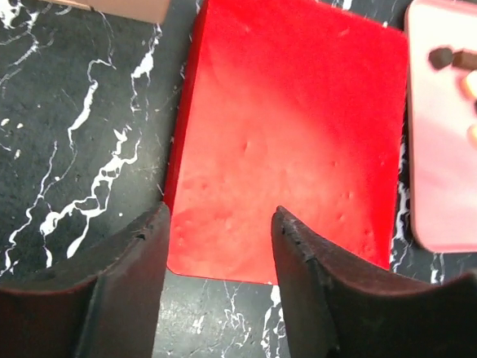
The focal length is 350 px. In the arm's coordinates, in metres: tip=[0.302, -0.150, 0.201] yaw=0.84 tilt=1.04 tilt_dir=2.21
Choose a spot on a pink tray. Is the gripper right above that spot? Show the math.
Pink tray: pixel (471, 217)
Going straight down, the gripper lands at: (173, 214)
Gap right in the image ~ 0.377 m
Gap up in the image ~ -0.004 m
Image right, in the arm's axes = (cos(yaw), sin(yaw)) = (cos(0.84), sin(0.84)) = (0.667, 0.745)
Image up, in the arm's axes = (-sin(yaw), cos(yaw)) = (-0.745, 0.667)
Move = gap right * image right + gap up * image up = 0.377 * (0.667, 0.745) + (-0.004) * (-0.745, 0.667) = (0.254, 0.278) m
Target = tip + move = (0.302, -0.150) + (0.254, 0.278) = (0.556, 0.128) m
Distance to move = sqrt(0.254**2 + 0.278**2) = 0.377 m
Lined up (within 0.02 m)? 0.377 >= 0.02, so no
